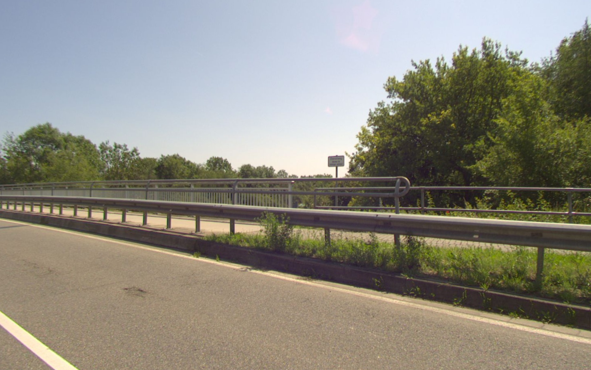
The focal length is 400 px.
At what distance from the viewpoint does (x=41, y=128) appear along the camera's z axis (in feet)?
163

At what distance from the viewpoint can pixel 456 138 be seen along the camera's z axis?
2144 cm

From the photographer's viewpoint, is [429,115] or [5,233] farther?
[429,115]

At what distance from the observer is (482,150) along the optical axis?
20.2 metres

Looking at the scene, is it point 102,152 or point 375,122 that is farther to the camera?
point 102,152

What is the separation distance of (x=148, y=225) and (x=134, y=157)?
52388mm

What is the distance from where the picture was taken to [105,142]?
59.1 metres

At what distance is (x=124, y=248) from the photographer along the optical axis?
9292mm

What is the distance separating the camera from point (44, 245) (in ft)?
32.6

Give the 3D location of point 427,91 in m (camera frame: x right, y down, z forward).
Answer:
(8.00, -5.54, 24.41)

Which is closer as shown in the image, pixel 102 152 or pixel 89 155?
pixel 89 155

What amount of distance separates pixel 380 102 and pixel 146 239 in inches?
779

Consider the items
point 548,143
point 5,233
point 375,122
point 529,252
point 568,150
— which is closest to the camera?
point 529,252

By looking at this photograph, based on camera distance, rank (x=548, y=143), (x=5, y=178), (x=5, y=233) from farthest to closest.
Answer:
(x=5, y=178) → (x=548, y=143) → (x=5, y=233)

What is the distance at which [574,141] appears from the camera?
13.9 metres

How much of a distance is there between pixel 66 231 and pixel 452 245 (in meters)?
11.5

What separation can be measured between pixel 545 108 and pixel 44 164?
176 feet

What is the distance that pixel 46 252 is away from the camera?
8.91m

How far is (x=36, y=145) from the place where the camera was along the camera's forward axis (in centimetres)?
4732

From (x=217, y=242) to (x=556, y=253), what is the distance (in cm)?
599

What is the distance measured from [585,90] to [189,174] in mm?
65753

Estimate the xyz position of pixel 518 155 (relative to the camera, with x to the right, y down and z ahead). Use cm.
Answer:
(881, -113, 1592)

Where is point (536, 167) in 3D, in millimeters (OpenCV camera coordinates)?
(8770, -598, 14632)
